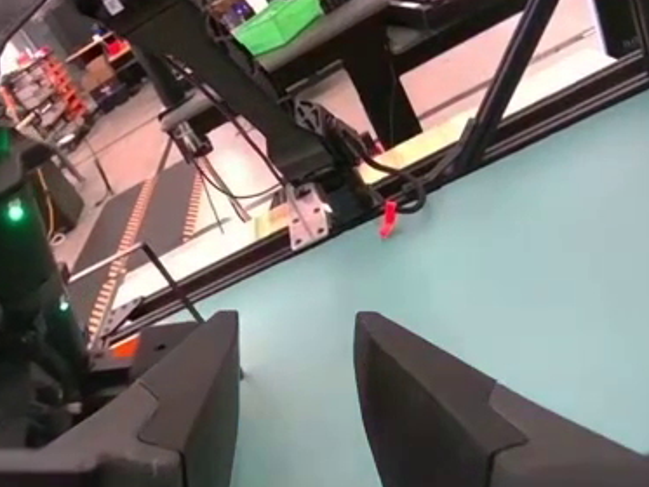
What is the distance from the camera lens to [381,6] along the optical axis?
3.170ft

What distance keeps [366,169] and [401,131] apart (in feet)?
1.167

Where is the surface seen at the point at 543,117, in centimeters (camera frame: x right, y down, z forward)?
(24.0, -14.1, 66.2)

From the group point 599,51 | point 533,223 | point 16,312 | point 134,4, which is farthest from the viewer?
point 599,51

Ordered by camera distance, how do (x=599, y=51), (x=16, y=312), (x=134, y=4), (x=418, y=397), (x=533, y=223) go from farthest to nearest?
(x=599, y=51) > (x=533, y=223) > (x=134, y=4) > (x=16, y=312) > (x=418, y=397)

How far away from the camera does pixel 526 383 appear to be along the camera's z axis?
423mm

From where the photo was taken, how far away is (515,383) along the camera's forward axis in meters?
0.426

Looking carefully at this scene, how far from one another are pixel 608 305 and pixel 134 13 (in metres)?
0.418

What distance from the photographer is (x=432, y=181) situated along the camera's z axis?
0.667m

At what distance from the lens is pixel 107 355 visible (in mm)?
315

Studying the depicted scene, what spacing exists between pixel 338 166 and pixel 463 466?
1.936ft

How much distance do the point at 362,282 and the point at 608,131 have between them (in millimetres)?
290

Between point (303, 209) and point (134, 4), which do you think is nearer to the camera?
point (134, 4)

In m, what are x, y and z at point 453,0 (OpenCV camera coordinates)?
(0.203, -0.391, 0.936)

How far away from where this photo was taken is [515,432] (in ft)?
0.214

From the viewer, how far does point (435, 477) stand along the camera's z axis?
0.244 ft

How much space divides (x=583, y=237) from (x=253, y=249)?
0.392 meters

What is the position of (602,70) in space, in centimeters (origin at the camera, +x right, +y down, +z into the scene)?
(30.3, -19.1, 66.2)

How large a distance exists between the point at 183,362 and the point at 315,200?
2.155 feet

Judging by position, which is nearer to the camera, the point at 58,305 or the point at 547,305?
the point at 58,305

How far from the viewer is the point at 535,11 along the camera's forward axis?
1.918 ft

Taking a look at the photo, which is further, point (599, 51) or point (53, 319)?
point (599, 51)

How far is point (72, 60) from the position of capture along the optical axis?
442.6 centimetres
